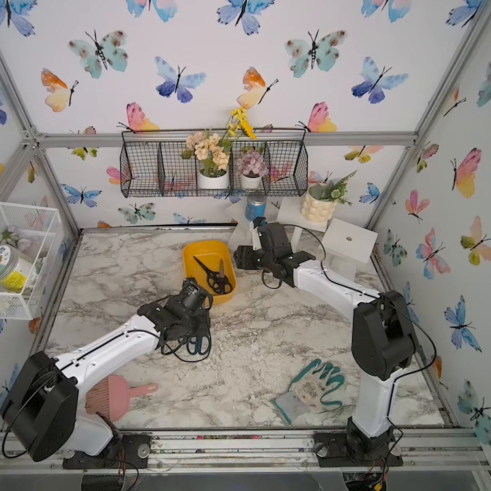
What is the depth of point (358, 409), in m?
0.65
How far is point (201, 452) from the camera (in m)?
0.76
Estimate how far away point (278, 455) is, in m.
0.75
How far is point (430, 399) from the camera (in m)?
0.83
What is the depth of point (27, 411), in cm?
44.4
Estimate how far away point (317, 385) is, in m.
0.84
